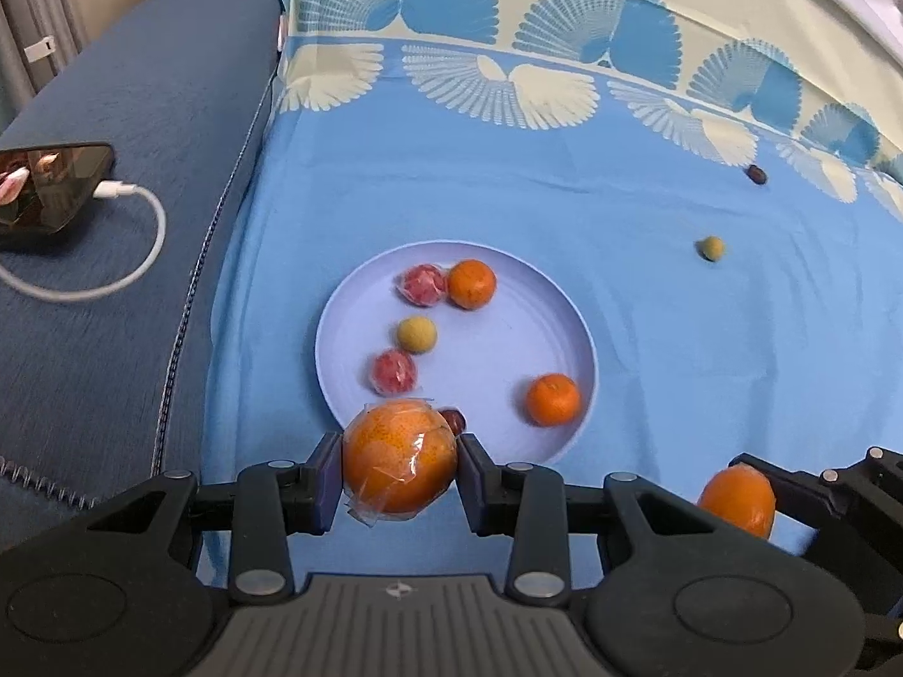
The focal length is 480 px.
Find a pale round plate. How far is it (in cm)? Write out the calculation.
Pixel: (482, 365)
Endpoints: (322, 315), (596, 379)
Size in pixels = √((596 - 322)² + (379 - 315)²) = 281 px
Physical size ≈ 20.1 cm
Distance from the camera = focal length · physical size / size in pixels = 480 · 20.1 / 281 = 34.3 cm
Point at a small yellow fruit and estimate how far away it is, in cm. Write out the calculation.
Pixel: (415, 333)
Endpoints: (396, 334), (436, 334)
Size in pixels = 436 - 396 = 40 px
Physical size ≈ 2.8 cm
Distance from the camera = focal length · physical size / size in pixels = 480 · 2.8 / 40 = 33.6 cm
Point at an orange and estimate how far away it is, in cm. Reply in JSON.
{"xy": [737, 494], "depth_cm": 13.6}
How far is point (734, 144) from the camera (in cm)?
55.5
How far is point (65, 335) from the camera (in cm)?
18.9
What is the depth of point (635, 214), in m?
0.45
